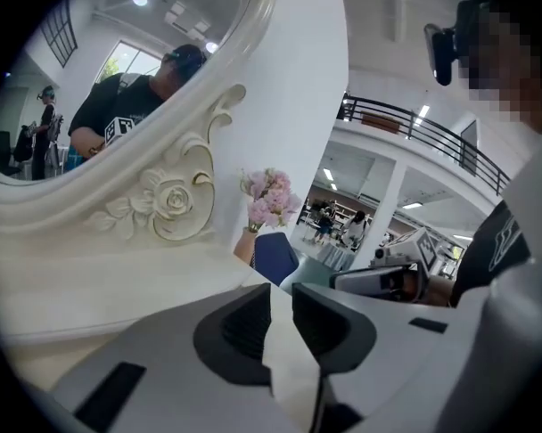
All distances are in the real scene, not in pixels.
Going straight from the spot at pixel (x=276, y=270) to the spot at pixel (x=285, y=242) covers 17.0 centimetres.
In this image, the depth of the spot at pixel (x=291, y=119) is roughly 39.4 centimetres.
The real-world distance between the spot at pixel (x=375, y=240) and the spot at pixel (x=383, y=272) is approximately 255.2 centimetres.
